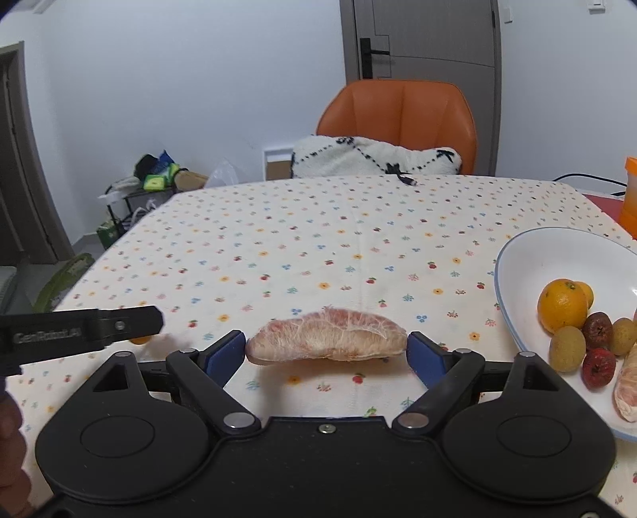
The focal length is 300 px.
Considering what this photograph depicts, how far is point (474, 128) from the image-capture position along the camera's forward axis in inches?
25.72

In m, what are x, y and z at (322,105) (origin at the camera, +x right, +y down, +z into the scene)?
(-0.025, -0.852, 1.451)

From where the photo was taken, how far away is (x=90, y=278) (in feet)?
0.887

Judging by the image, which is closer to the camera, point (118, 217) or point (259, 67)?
point (259, 67)

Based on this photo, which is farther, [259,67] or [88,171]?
[88,171]

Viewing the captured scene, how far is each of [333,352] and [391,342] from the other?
2.7 centimetres

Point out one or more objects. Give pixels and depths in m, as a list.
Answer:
- orange chair (402,116): 0.800 m
- peeled pink pomelo segment (327,335): 0.132 m
- white fluffy cushion (374,161): 0.749 m
- white bowl (514,255): 0.188 m

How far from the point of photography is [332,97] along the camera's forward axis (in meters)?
1.422

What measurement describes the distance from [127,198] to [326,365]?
2.034 meters

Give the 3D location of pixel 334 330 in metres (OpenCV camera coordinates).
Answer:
(0.003, 0.030, 0.133)

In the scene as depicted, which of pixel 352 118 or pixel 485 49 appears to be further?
pixel 485 49

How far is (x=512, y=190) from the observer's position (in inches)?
14.85

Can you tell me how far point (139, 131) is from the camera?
1.530 meters

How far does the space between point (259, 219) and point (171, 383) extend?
283 mm

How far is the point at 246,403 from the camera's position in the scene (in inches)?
5.97

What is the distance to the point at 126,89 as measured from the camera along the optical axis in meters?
1.355

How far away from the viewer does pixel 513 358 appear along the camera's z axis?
15.5 cm

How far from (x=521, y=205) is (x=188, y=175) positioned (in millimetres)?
1651
